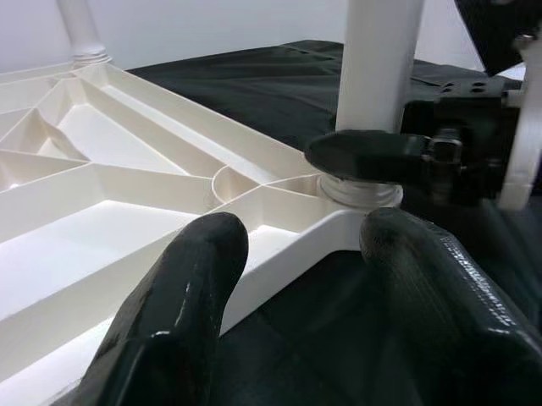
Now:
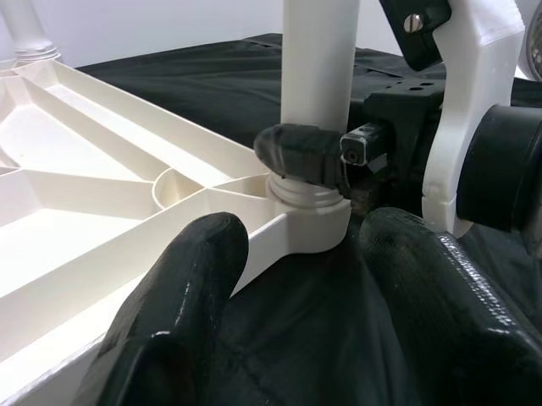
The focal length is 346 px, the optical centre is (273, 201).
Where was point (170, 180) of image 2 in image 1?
[227, 177]
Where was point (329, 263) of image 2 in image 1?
hidden
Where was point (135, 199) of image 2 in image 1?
[193, 194]
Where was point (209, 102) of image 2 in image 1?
[253, 106]
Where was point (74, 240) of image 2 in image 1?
[136, 230]
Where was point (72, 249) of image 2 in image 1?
[135, 237]
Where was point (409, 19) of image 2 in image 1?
moved
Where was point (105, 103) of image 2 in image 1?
[157, 104]
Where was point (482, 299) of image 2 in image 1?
on the gripper
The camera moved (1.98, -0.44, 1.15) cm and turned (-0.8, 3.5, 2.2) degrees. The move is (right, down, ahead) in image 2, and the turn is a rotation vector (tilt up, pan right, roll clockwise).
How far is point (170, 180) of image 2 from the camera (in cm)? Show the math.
Same point in image 1: (227, 177)
Lens distortion: small
Corrected for the turn = (227, 177) rotated by (0.8, -3.5, -2.2) degrees = (204, 174)
Parallax in x = 204 - 170 = 34 px
Pixels from centre = 204 - 273 = -69 px
Depth = (focal length · move right - pixels from centre · move ahead) / parallax = (346 · 1.98 - (-69) · 1.15) / 34 = (685.08 - (-79.35)) / 34 = 764.43 / 34 = 22.5 cm
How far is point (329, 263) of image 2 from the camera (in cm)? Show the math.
Same point in image 1: hidden, so can't triangulate
Depth by eye ≈ 20.4 cm
